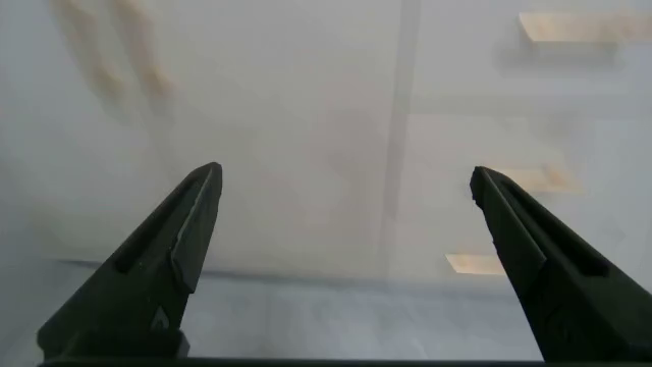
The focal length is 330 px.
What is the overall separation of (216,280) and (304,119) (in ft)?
1.608

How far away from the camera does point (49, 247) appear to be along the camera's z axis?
83.2cm

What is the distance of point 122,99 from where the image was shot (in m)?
0.520

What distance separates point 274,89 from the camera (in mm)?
509

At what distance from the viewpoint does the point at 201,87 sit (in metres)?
0.510

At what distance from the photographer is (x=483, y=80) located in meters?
0.477

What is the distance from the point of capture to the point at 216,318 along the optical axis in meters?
0.744

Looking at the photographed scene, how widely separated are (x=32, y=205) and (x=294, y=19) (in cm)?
70.7

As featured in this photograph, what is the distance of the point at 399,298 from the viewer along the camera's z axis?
75.2 centimetres

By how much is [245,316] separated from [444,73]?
0.635 meters

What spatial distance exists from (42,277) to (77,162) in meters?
0.419

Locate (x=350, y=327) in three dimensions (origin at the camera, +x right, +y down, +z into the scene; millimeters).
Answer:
(56, 312, 709)

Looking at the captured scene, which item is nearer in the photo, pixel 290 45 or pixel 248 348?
pixel 290 45

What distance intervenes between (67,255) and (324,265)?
674mm

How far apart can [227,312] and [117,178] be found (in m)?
0.369

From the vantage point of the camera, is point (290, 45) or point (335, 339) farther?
point (335, 339)

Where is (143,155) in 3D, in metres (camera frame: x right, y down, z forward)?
(-0.328, -0.048, 0.598)

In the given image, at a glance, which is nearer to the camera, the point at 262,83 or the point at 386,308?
the point at 262,83

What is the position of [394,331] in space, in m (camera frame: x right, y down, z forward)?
(0.147, 0.316, 0.699)

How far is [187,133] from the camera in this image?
575mm

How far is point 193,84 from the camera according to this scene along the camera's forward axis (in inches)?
19.98
